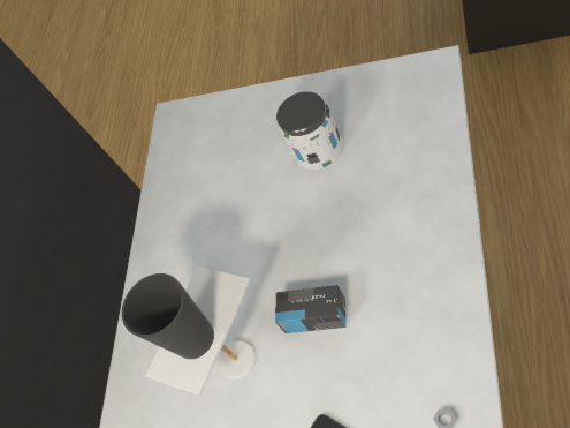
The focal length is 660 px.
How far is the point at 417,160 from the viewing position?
106.6cm

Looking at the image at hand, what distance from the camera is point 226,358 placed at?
986 millimetres

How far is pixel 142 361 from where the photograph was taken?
3.409ft

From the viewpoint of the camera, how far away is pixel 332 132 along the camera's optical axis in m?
1.07

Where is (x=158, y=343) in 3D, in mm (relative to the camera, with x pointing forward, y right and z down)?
(778, -149, 151)

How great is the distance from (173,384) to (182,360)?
33mm

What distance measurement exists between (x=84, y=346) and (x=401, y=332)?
0.69 m

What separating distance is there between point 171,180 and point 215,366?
0.38m

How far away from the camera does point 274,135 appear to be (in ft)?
3.91

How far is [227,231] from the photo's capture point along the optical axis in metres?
1.12

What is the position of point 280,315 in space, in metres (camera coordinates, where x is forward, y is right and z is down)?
(0.947, -0.007, 0.145)

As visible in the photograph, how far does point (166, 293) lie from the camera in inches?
32.50

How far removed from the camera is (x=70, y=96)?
105.30 inches

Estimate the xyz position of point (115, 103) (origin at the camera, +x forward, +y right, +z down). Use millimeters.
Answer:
(2567, -644, -420)

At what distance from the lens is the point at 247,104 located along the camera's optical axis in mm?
1252
